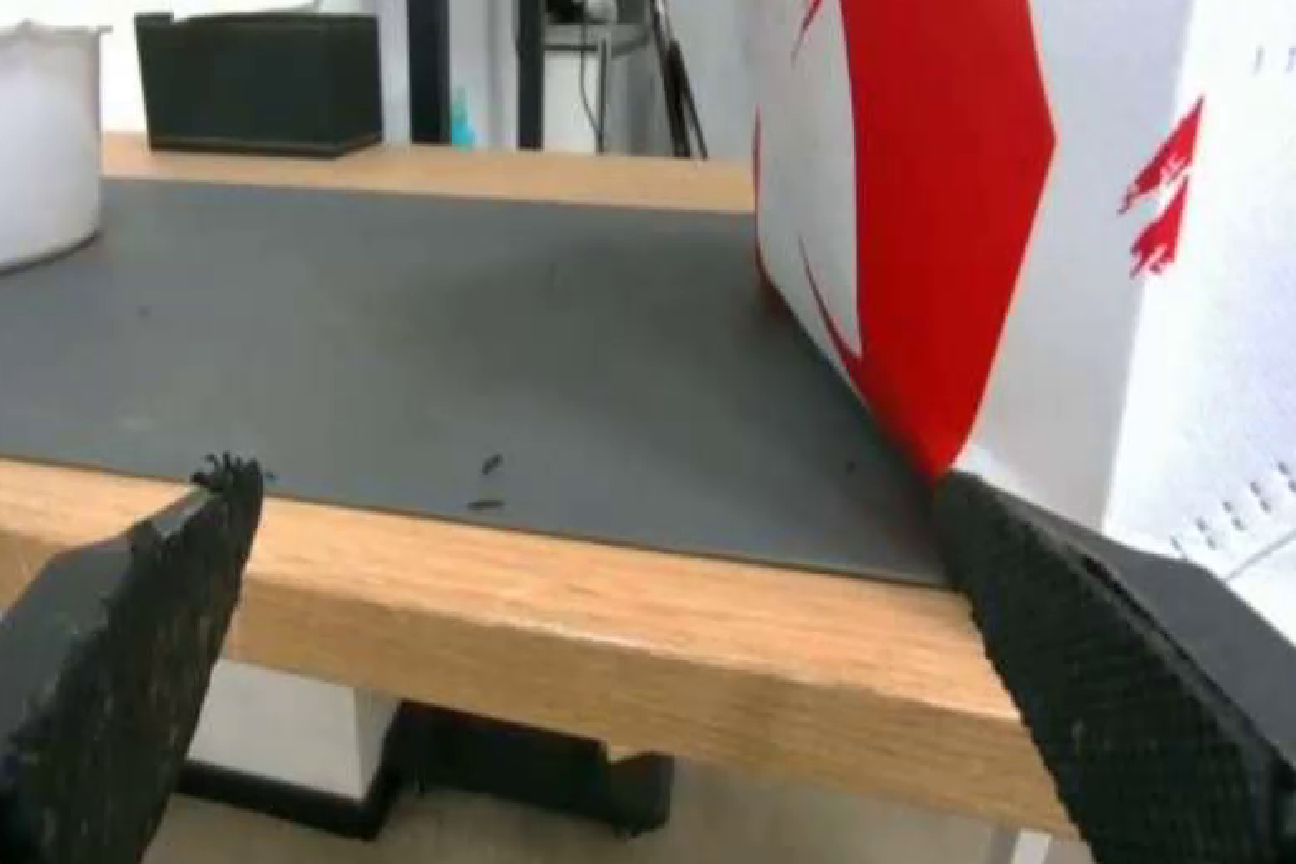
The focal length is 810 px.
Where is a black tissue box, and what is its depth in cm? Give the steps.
Position in the image: (235, 80)
Edge pixels: (143, 83), (379, 83)
Span in the image = 379 - 143 = 236 px
Physical span ≈ 22.7 cm
Distance from the camera = focal length * physical span / span in the image = 810 * 22.7 / 236 = 77.9 cm
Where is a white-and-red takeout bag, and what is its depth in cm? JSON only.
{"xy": [1041, 143], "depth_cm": 17.4}
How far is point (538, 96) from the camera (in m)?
1.54
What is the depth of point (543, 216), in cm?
57.6
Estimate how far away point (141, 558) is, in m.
0.10
